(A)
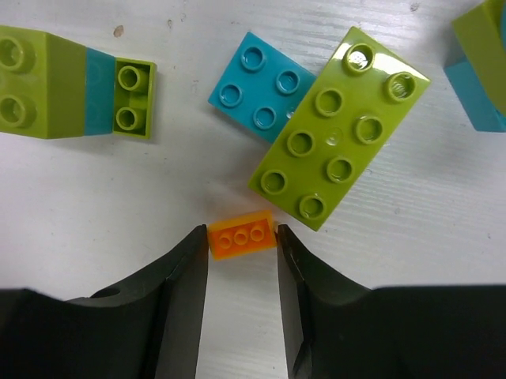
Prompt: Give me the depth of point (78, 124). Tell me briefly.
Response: 110 mm, roughly.

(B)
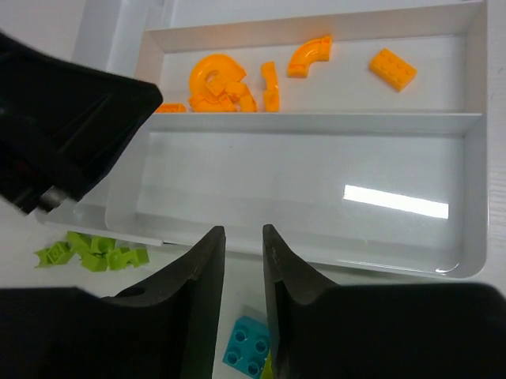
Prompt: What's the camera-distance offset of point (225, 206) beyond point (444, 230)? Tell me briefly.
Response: Something like 48 mm.

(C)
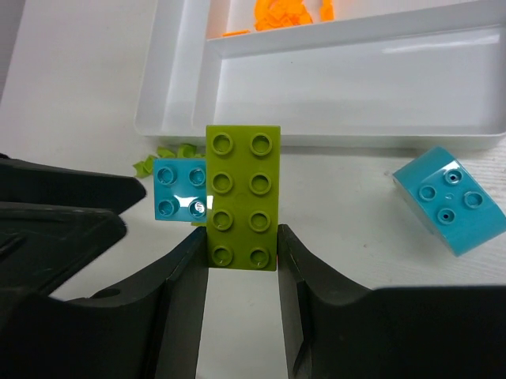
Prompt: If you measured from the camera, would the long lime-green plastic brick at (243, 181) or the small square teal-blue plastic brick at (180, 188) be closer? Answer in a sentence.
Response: It's the long lime-green plastic brick.

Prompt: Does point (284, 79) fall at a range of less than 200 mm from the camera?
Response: no

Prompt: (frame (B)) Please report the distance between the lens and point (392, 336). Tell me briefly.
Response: 31 mm, roughly.

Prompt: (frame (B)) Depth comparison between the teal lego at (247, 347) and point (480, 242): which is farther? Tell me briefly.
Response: the teal lego at (247, 347)

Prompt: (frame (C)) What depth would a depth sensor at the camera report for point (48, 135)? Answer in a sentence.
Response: I'd estimate 479 mm.

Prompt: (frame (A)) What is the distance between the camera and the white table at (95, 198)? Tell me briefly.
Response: Approximately 162 mm.

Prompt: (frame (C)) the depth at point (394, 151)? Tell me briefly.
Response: Estimated at 262 mm.

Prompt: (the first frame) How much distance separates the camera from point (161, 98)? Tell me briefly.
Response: 147 mm, roughly.

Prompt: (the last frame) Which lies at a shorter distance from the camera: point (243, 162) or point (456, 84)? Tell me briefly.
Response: Point (243, 162).

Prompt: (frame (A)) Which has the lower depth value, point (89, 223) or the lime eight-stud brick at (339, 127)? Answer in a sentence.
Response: The lime eight-stud brick at (339, 127) is the nearer one.

